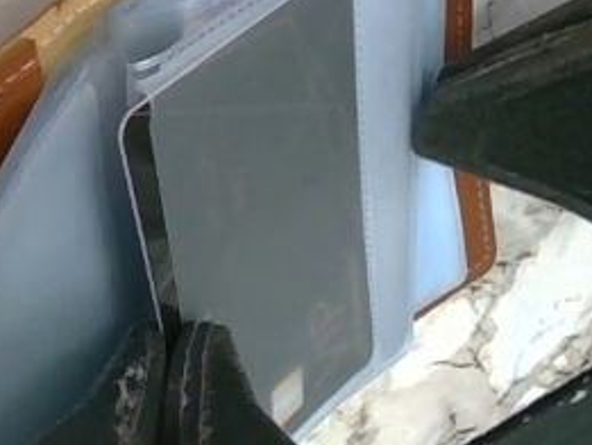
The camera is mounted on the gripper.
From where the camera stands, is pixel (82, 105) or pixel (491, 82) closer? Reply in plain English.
Pixel (82, 105) is closest.
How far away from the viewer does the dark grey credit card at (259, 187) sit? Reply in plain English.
154 millimeters.
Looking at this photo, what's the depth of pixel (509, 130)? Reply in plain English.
That's 173 millimeters.
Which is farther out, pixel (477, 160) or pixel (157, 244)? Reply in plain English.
Farther: pixel (477, 160)
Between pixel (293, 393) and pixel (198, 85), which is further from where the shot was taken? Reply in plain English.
Pixel (293, 393).
